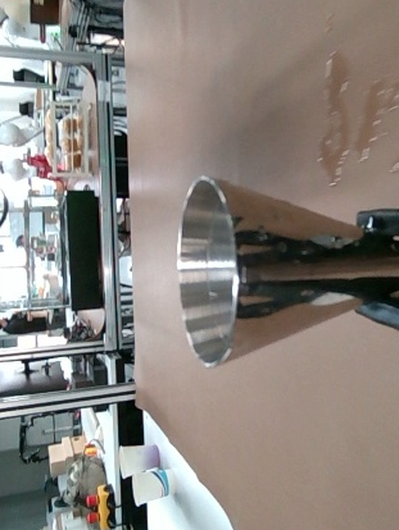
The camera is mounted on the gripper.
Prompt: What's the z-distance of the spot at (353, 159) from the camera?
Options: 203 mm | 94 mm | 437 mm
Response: 437 mm

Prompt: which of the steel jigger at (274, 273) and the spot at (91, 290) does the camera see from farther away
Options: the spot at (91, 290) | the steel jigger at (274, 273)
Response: the spot at (91, 290)

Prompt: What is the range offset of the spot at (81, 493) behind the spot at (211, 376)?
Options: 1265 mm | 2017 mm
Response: 1265 mm

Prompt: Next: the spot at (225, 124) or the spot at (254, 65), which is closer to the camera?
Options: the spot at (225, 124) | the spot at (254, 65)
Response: the spot at (254, 65)

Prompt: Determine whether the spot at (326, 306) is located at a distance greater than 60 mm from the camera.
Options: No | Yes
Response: Yes

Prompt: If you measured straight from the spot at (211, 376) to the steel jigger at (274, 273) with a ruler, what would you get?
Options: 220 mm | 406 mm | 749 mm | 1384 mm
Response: 749 mm

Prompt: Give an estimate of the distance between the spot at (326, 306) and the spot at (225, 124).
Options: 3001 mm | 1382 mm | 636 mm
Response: 636 mm

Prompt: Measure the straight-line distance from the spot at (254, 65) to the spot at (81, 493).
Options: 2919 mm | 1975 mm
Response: 1975 mm

